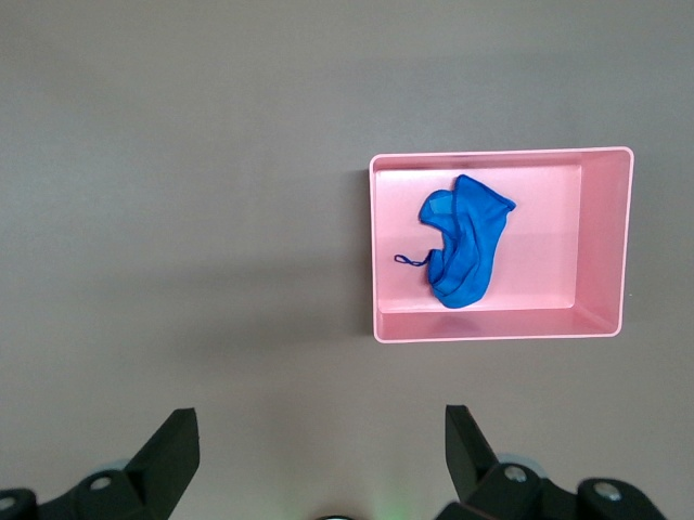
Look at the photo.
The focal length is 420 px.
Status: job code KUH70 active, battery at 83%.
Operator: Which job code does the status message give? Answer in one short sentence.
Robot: The job code is KUH70.
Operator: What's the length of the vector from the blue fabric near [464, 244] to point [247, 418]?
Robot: 443 millimeters
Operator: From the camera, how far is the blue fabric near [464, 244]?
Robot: 602 millimeters
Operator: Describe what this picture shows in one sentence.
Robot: A crumpled blue cloth item with a small loop of cord lies in a pink rectangular bin on a plain grey surface, with black gripper parts visible at the bottom edge.
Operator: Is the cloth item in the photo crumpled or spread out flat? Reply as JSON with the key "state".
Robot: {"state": "crumpled"}
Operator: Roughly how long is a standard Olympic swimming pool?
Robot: 50 metres
